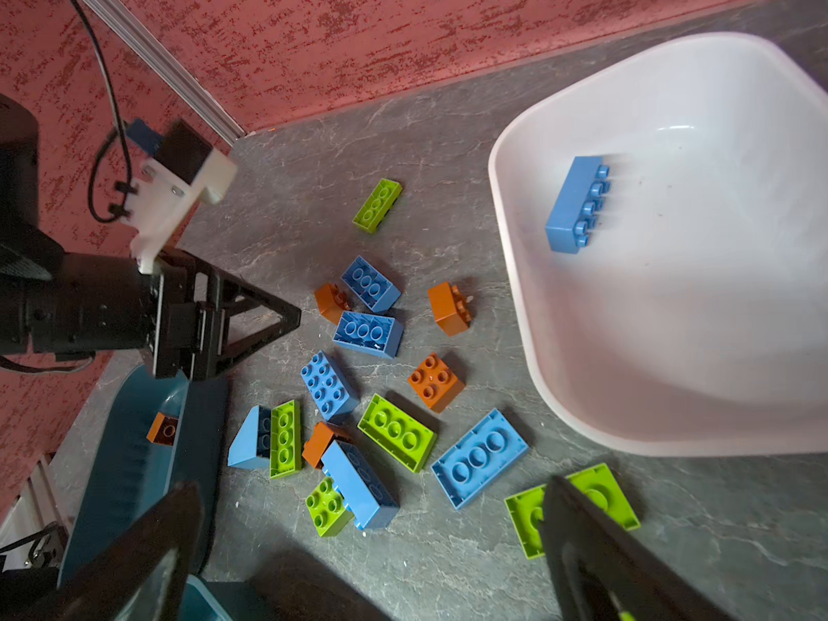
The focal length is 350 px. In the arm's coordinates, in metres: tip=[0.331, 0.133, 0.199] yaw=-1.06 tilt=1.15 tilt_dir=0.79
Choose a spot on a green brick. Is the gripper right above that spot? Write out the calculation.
Green brick: pixel (397, 432)
Where the gripper would land: (514, 531)
Error right in the picture ≈ -0.076 m
Error up in the picture ≈ 0.068 m
Picture right, in the arm's axes = (cos(yaw), sin(yaw)) = (cos(-1.06), sin(-1.06)) = (0.489, -0.872)
Picture up, in the arm's axes = (-sin(yaw), cos(yaw)) = (0.872, 0.489)
Move = error right · picture right + error up · picture up = -0.076 · (0.489, -0.872) + 0.068 · (0.872, 0.489) = (0.022, 0.100) m
New position = tip + move = (0.331, 0.133) + (0.022, 0.100) = (0.353, 0.233) m
Distance to move = √(0.022² + 0.100²) = 0.102 m
Lined up (within 0.02 m)? 0.102 ≥ 0.02, so no
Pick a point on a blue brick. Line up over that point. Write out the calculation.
Blue brick: pixel (490, 447)
Where the gripper would land: (514, 531)
Error right in the picture ≈ -0.003 m
Error up in the picture ≈ 0.046 m
Picture right, in the arm's axes = (cos(yaw), sin(yaw)) = (cos(-1.06), sin(-1.06)) = (0.489, -0.872)
Picture up, in the arm's axes = (-sin(yaw), cos(yaw)) = (0.872, 0.489)
Move = error right · picture right + error up · picture up = -0.003 · (0.489, -0.872) + 0.046 · (0.872, 0.489) = (0.039, 0.025) m
New position = tip + move = (0.331, 0.133) + (0.039, 0.025) = (0.370, 0.158) m
Distance to move = √(0.039² + 0.025²) = 0.046 m
Already lined up (within 0.02 m)? 0.046 ≥ 0.02, so no
